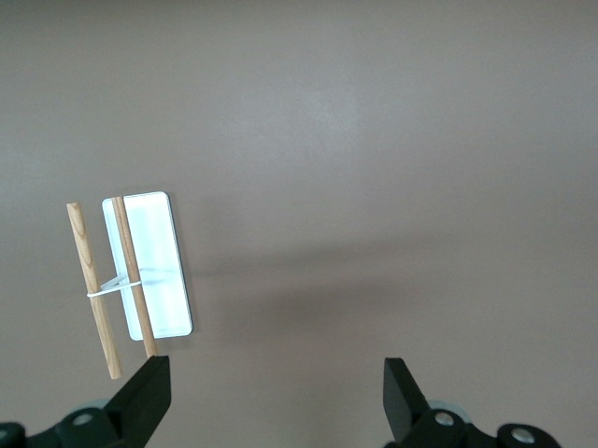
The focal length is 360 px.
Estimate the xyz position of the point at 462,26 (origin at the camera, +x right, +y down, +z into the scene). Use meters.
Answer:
(0.212, -0.265, 0.472)

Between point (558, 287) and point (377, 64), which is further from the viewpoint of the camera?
point (558, 287)

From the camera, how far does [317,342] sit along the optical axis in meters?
0.56

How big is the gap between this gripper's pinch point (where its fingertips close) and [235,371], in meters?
0.46

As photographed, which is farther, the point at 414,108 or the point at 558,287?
the point at 558,287

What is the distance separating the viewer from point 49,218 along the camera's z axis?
536mm

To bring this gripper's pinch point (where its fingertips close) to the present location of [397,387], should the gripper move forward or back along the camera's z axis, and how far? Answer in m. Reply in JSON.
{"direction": "back", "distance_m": 0.037}

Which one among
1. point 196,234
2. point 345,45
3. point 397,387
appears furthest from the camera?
point 196,234

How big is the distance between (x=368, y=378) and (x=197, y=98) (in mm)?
492

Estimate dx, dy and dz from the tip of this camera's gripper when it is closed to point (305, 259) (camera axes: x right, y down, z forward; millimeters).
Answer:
(15, -16, 373)

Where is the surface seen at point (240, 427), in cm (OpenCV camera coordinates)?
(-10.1, 33.1, 59.4)

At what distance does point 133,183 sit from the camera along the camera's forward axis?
20.53 inches

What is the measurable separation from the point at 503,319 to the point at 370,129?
0.35 m

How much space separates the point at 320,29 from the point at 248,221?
0.28 metres

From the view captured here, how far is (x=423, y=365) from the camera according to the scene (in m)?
0.57

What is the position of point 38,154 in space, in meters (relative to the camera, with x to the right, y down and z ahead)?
(-0.382, -0.107, 0.521)

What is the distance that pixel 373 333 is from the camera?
1.832ft

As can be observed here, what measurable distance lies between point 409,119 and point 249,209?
25.5 centimetres

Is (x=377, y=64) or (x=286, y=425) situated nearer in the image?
(x=377, y=64)

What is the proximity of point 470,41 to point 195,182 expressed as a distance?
1.374 ft

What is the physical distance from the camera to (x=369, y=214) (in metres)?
0.52

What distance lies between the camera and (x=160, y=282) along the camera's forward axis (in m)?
0.54

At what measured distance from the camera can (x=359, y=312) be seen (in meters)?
0.55

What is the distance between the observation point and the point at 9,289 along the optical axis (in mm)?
561

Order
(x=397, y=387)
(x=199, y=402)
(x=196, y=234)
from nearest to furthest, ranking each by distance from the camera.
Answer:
(x=397, y=387), (x=196, y=234), (x=199, y=402)

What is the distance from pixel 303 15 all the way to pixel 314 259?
1.093ft

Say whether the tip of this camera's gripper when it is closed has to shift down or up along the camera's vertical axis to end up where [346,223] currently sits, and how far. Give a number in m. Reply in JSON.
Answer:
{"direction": "up", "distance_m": 0.069}
